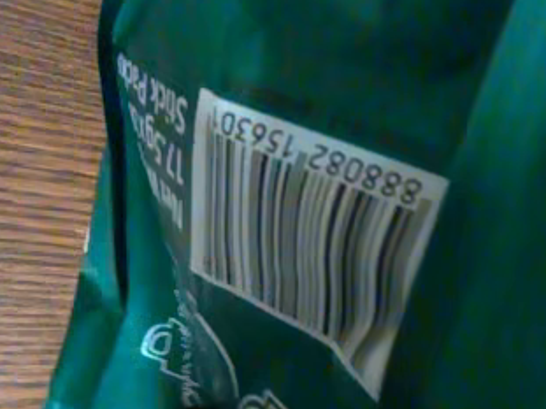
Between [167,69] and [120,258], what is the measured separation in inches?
1.41

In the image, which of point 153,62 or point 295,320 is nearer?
point 295,320

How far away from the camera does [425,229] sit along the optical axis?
6.2 centimetres

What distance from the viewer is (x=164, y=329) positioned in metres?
0.111

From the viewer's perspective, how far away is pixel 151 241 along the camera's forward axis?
10.8 cm

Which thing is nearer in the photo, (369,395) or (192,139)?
(369,395)

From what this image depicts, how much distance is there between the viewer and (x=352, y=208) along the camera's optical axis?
69 millimetres

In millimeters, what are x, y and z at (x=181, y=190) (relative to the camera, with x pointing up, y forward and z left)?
(2, 92, 14)

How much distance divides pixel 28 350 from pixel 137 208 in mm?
32

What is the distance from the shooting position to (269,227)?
77 millimetres

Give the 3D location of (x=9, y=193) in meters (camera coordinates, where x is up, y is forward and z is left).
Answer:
(0.002, 0.100, 0.042)

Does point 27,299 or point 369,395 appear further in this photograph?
point 27,299

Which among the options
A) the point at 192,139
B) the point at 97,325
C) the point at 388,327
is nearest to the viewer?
the point at 388,327

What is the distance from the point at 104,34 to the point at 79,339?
0.055 m

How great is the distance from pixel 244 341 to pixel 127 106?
0.046m

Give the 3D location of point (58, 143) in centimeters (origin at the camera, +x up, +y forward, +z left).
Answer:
(1.0, 10.0, 3.5)

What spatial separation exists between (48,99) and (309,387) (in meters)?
0.062

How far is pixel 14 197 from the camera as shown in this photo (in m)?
0.100

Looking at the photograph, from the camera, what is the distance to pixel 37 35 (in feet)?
0.311

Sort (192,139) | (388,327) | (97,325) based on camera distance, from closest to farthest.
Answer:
(388,327), (192,139), (97,325)

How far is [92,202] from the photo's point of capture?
105 mm

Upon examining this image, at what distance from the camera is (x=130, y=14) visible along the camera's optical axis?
0.099 metres
